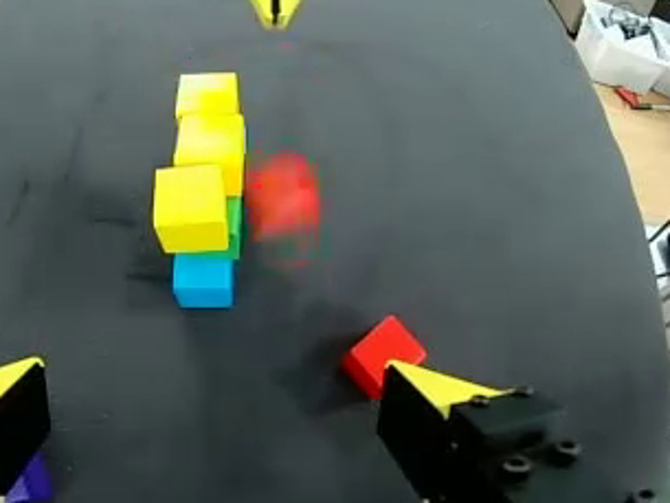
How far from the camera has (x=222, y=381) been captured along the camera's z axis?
0.809 feet

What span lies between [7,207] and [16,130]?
7.8 cm

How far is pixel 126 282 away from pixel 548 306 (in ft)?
0.908

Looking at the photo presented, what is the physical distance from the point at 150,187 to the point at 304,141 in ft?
0.376

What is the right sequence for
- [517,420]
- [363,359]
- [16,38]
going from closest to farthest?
[517,420] → [363,359] → [16,38]

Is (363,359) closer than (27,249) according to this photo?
Yes

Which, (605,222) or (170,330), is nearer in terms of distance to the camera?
(170,330)

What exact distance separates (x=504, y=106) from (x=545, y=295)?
0.554 ft

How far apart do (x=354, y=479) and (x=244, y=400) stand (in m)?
0.076

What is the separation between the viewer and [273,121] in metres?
0.332

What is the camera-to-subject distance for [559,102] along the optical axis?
388 mm

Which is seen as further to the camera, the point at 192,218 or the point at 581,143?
the point at 581,143

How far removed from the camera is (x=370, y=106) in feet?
1.151

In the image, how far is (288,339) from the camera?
0.263 meters

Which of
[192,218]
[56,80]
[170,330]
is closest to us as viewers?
[192,218]

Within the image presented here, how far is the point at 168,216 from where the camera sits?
187 mm

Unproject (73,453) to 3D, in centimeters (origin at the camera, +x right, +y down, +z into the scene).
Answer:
(-13.7, 11.9, 21.1)

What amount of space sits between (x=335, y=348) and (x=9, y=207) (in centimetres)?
24.5

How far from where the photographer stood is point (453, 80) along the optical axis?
14.91 inches

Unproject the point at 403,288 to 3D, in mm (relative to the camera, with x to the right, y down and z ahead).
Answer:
(43, 23, 286)

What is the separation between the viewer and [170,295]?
26.3cm

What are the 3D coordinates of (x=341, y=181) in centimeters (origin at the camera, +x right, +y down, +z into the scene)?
(0.5, -4.8, 31.6)

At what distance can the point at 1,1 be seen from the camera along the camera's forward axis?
0.379 m
